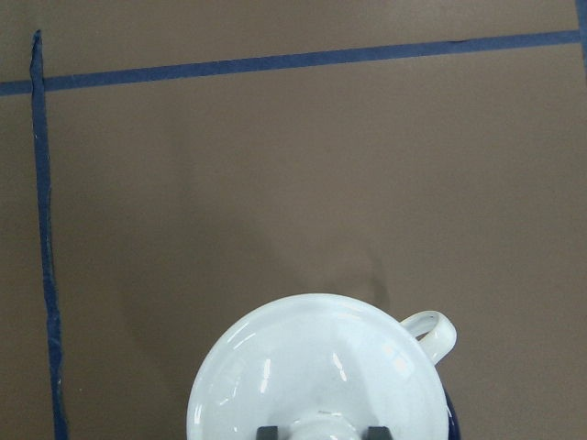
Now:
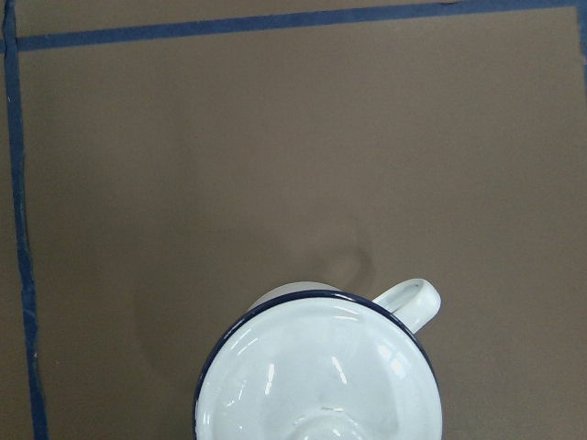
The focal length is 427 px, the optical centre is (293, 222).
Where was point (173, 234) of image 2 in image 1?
[193, 265]
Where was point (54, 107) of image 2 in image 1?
[80, 143]
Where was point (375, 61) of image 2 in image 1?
[387, 98]
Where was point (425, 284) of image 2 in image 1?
[440, 317]
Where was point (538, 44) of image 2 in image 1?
[546, 79]
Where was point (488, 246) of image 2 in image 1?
[499, 275]
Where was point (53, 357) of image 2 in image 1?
[77, 385]
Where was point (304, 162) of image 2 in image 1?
[320, 195]
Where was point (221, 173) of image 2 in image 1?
[239, 206]
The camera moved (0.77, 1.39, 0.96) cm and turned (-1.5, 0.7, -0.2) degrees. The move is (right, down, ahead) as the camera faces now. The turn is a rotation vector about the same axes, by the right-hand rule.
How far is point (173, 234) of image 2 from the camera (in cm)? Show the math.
Match in image 1: (193, 265)
Lens distortion: small
Without the rotation = (193, 265) rotated by (1.5, -0.7, 0.2) degrees = (188, 253)
Shift in y = 253 − 234 = 19 px
Pixels from centre = 253 − 222 = 31 px
Depth = (focal length × move down − pixels from centre × move ahead) ÷ shift = (427 × 1.39 − 31 × 0.96) ÷ 19 = (593.53 − 29.76) ÷ 19 = 563.77 ÷ 19 = 29.7 cm
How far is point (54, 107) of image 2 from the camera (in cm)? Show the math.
Match in image 1: (80, 143)
Lens distortion: small
Without the rotation = (80, 143) rotated by (1.5, -0.7, 0.2) degrees = (73, 130)
Shift in y = 130 − 107 = 23 px
Pixels from centre = 130 − 222 = -92 px
Depth = (focal length × move down − pixels from centre × move ahead) ÷ shift = (427 × 1.39 − (-92) × 0.96) ÷ 23 = (593.53 − (-88.32)) ÷ 23 = 681.85 ÷ 23 = 29.6 cm
